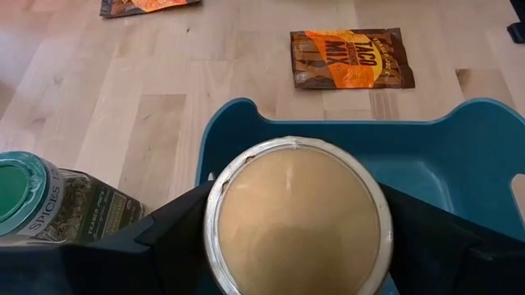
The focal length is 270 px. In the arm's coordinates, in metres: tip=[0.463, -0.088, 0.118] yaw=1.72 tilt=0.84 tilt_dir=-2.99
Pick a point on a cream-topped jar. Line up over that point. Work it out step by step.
Cream-topped jar: pixel (297, 218)
Where the gripper would land: (289, 196)
Gap right in the picture ~ 0.000 m
Gap up in the picture ~ -0.015 m
Picture right, in the arm's axes = (cos(yaw), sin(yaw)) = (cos(1.72), sin(1.72)) = (-0.149, 0.989)
Picture up, in the arm's axes = (-sin(yaw), cos(yaw)) = (-0.989, -0.149)
Move = gap right * picture right + gap up * picture up = 0.000 * (-0.149, 0.989) + (-0.015) * (-0.989, -0.149) = (0.015, 0.002) m
Target = tip + move = (0.463, -0.088) + (0.015, 0.002) = (0.478, -0.086) m
Distance to move = sqrt(0.015**2 + 0.002**2) = 0.015 m
Already lined up (within 0.02 m)? 0.015 < 0.02, so yes
